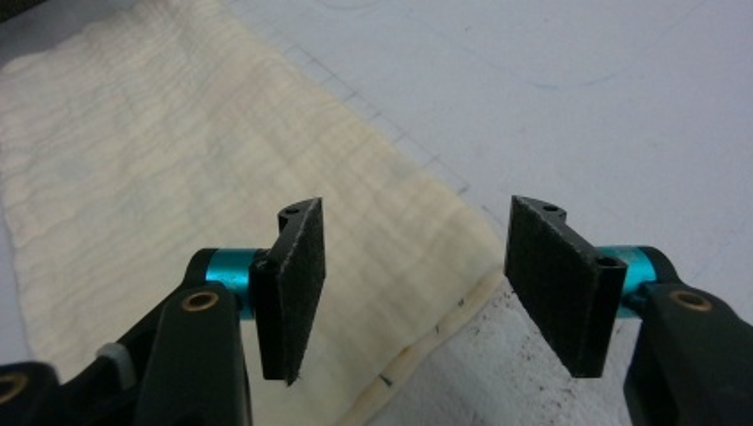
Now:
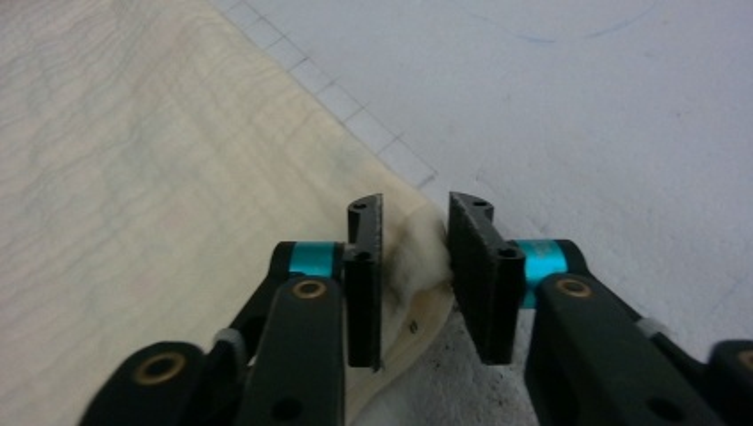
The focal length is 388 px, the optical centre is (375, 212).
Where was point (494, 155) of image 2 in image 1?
[515, 172]
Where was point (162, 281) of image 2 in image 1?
hidden
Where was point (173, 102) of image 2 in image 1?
[245, 125]
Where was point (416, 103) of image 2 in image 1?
[451, 132]
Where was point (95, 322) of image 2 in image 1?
hidden
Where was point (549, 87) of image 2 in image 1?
[556, 122]
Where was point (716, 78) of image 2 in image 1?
[681, 120]
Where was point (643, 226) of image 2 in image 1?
[630, 226]
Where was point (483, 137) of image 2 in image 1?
[506, 159]
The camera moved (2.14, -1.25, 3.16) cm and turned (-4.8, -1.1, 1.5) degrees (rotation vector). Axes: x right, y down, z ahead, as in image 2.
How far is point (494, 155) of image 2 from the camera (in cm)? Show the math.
Match in image 1: (515, 172)
Lens distortion: small
Without the rotation = (515, 172) rotated by (4.8, 1.1, -1.5) degrees = (524, 135)
Shift in x = 524 − 494 = 30 px
Pixels from centre = 524 − 375 = 149 px
Depth = (focal length × move right − pixels from centre × move ahead) / shift = (388 × 2.14 − 149 × 3.16) / 30 = (830.32 − 470.84) / 30 = 359.48 / 30 = 12.0 cm
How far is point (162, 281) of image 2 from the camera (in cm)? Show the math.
Match in image 1: hidden, so can't triangulate
Estimated depth ≈ 12.5 cm
